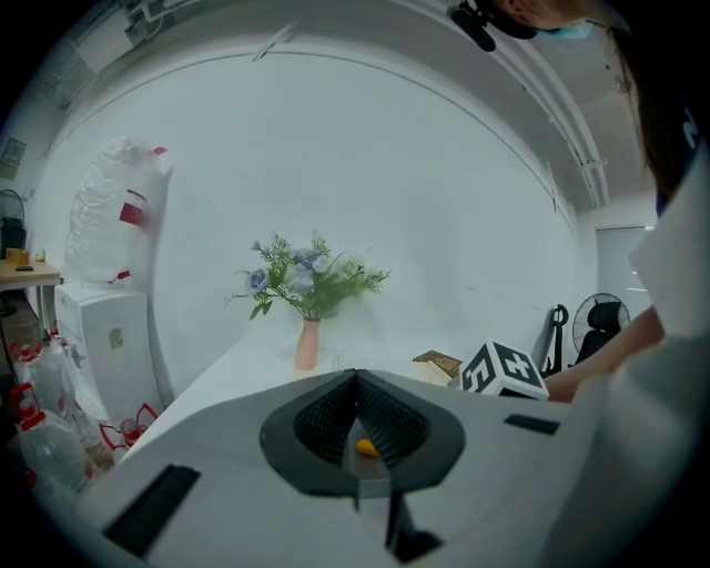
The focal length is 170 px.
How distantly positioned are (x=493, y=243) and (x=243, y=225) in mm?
1093

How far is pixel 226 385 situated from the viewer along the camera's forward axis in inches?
10.24

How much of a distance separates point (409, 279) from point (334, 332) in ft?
1.087

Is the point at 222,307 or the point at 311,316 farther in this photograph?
the point at 222,307

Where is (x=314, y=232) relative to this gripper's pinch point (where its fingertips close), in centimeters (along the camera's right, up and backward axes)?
(-10.5, 17.8, -27.5)

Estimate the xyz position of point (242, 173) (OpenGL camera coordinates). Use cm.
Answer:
(-39.2, 38.7, -45.6)

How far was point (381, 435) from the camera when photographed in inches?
2.89

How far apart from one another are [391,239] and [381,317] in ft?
0.931

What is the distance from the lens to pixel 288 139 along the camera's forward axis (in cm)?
48.1

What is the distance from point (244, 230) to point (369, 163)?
0.506m

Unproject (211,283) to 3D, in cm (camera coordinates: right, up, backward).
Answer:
(-47.7, 0.4, -45.6)

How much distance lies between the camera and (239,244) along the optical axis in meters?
0.472

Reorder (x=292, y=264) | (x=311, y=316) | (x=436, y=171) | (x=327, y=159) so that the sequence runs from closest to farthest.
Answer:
(x=292, y=264), (x=311, y=316), (x=327, y=159), (x=436, y=171)

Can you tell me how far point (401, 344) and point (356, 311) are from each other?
22.2cm

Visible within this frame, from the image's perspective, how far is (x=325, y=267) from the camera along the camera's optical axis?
326 mm

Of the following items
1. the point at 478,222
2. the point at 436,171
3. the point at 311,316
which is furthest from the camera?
the point at 478,222

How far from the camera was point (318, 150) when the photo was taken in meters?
0.509

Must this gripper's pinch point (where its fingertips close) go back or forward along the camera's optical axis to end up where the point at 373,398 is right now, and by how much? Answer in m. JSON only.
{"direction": "back", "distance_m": 0.028}

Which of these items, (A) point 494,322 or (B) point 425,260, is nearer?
(B) point 425,260

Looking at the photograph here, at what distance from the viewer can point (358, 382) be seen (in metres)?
0.096

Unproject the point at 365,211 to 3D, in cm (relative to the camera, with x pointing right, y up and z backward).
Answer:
(3.6, 25.6, -55.6)

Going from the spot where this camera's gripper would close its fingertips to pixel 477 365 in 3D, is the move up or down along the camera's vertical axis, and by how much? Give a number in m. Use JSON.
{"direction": "down", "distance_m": 0.037}

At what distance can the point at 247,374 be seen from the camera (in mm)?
319

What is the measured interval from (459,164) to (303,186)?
2.474ft

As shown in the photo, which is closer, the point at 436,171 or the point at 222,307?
the point at 222,307

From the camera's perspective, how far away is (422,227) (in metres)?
0.606

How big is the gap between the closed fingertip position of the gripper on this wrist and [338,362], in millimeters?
250
